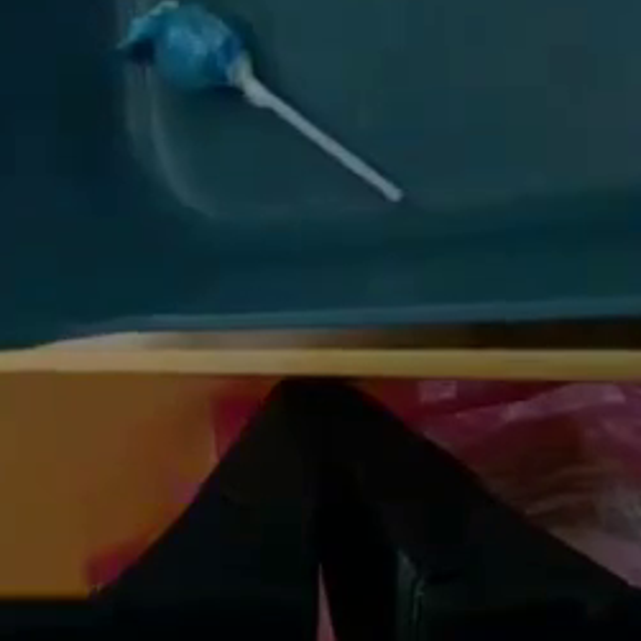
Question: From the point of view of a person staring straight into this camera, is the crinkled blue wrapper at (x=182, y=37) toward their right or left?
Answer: right

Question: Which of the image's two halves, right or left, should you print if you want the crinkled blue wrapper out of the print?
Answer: right

